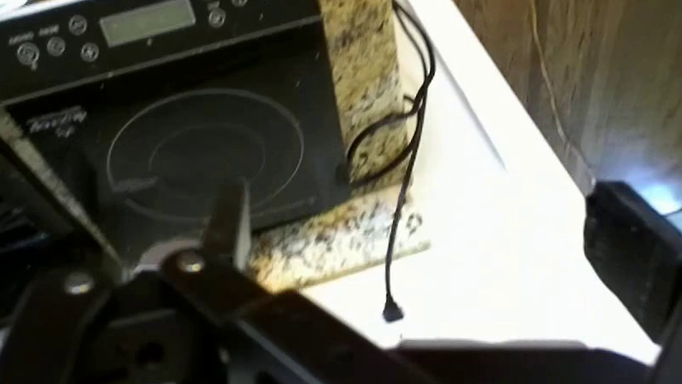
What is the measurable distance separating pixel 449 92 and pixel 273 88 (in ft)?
1.608

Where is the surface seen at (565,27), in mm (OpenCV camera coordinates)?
(778, -575, 2208)

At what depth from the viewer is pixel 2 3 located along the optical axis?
0.423 meters

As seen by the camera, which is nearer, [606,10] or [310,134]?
[310,134]

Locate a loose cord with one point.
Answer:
[411,167]

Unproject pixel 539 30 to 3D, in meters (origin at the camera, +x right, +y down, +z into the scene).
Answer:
(0.680, -0.559, 2.186)

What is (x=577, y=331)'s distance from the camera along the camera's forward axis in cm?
77.9

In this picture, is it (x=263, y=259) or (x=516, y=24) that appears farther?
(x=516, y=24)

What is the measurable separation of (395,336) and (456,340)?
7.3 cm

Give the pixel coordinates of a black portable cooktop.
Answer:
(205, 134)

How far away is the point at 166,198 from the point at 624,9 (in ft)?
6.742

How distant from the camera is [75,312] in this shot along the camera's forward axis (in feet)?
0.328

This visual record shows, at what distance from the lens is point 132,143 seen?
1.936 feet

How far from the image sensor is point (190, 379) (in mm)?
117

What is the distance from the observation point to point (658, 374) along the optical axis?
8.3 centimetres

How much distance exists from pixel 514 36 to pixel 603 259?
2.157 meters

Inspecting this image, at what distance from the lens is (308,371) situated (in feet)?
0.275

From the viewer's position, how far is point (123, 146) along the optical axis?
58.9 cm

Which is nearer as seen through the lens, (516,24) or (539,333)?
(539,333)
